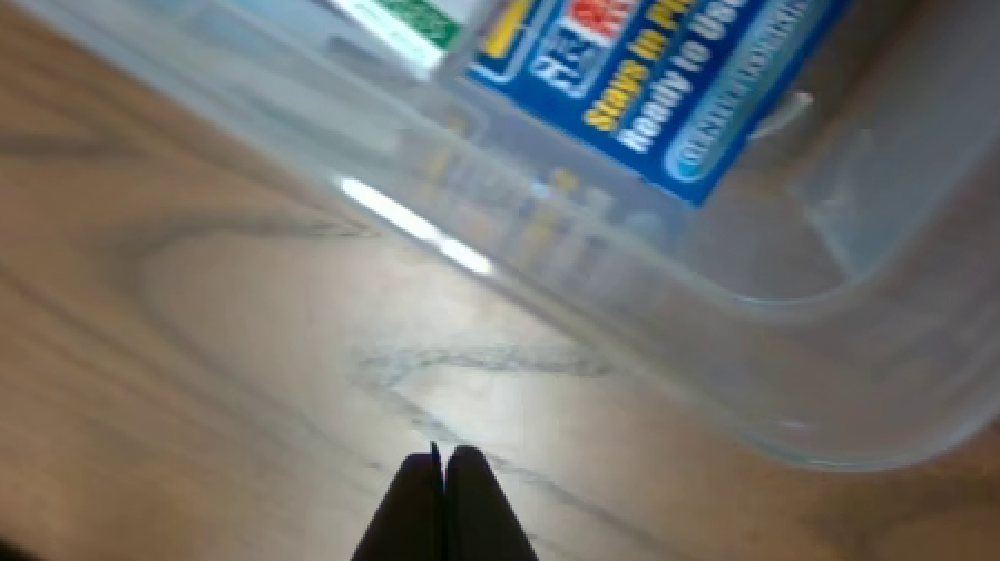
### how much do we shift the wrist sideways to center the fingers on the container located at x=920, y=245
About 4.5 in to the right, I think.

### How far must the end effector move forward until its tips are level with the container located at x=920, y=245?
Around 3.3 in to go.

